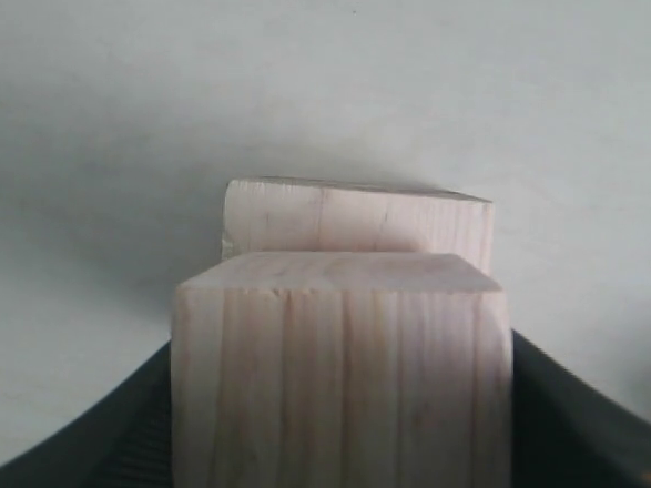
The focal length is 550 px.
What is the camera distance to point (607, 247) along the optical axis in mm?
232

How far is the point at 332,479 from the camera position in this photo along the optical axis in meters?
0.091

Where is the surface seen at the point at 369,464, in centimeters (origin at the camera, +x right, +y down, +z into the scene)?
(0.7, 3.6, 9.3)

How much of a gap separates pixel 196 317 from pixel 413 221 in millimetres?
83

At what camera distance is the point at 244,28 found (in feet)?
0.769

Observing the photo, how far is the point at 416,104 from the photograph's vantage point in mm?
231

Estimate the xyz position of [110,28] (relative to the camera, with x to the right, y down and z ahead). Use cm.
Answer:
(-9.5, -9.5, 24.0)

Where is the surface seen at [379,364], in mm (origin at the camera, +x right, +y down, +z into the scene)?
(9, 21, 96)

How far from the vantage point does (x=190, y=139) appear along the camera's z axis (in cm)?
24.3

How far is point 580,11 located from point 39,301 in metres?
0.269

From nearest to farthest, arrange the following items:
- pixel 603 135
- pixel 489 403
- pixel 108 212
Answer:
pixel 489 403 → pixel 603 135 → pixel 108 212

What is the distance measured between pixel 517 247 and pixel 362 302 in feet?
0.531

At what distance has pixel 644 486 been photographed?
0.200 ft

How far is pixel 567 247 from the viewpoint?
233mm

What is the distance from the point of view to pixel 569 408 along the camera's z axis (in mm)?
80

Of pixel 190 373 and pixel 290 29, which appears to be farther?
pixel 290 29

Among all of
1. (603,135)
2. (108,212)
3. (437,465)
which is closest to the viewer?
(437,465)

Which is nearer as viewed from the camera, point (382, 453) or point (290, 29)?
point (382, 453)

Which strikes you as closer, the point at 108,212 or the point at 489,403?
the point at 489,403

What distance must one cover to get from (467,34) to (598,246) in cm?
10.5

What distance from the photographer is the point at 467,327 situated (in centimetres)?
9.3

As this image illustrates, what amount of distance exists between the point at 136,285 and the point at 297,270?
157mm
